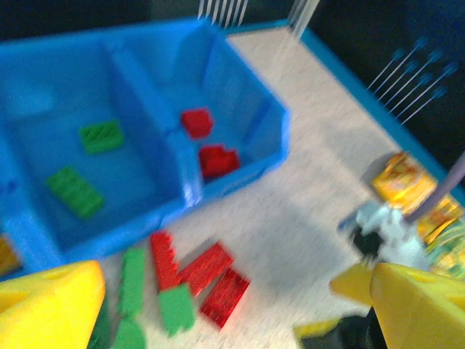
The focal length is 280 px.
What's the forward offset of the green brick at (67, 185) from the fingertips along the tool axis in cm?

approx. 21.7 centimetres

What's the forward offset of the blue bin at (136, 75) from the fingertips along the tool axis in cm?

approx. 27.1 centimetres

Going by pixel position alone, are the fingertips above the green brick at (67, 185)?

no

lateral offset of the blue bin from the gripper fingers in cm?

left 11.7 centimetres

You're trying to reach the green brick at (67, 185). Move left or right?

left

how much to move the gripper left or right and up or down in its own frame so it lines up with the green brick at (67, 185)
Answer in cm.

left 20.0 centimetres; down 8.8 centimetres

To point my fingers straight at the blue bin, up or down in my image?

up

